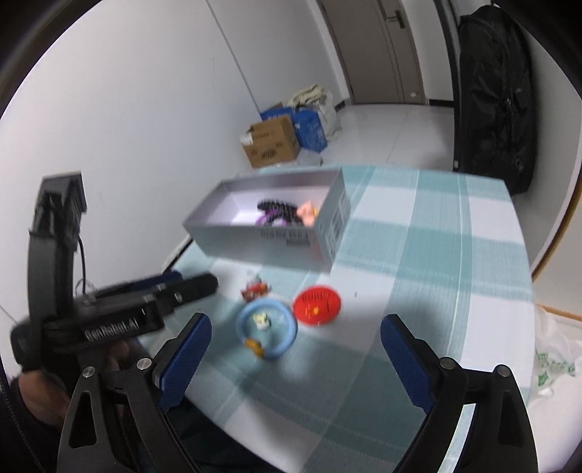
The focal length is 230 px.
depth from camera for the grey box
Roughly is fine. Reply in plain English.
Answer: From where the picture was taken, the grey box is about 8 in away.
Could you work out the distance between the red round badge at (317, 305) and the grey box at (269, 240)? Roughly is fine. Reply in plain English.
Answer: Measured in 3D, the distance from the red round badge to the grey box is 3 in.
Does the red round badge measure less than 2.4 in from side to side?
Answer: yes
